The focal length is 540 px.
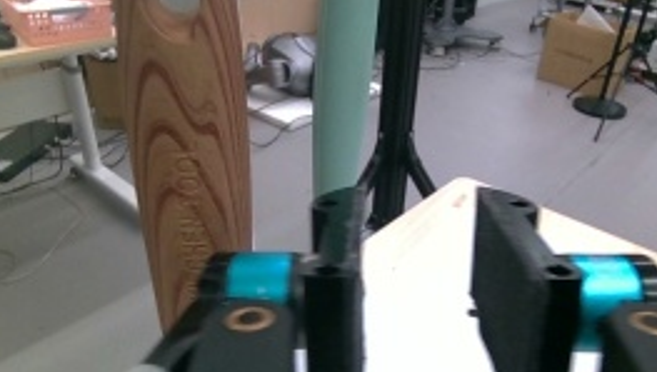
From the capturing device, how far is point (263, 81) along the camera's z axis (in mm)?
2638

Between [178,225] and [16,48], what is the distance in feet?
4.664

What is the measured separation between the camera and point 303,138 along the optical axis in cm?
236.3

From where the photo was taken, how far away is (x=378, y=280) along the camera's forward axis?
63.0 cm

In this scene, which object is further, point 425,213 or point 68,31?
point 68,31

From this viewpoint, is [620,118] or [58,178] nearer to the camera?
[58,178]

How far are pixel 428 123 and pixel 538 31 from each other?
1985 millimetres

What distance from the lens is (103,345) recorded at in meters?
1.348

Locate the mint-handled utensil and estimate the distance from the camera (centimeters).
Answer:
(345, 46), 11.3 centimeters

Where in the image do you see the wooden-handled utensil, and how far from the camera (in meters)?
(181, 121), 0.103 meters

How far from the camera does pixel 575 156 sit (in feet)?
7.510

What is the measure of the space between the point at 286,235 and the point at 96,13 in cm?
81.8

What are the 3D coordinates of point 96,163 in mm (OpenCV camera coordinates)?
(-803, -76, 1950)

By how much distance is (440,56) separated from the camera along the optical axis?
341.4 centimetres

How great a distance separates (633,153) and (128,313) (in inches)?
84.14

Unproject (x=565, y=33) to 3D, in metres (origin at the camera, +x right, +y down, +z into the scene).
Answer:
(1.311, -0.840, 2.926)

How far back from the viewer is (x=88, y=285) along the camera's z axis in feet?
5.050

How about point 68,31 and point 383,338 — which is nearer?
point 383,338

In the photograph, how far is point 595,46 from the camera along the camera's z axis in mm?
2801
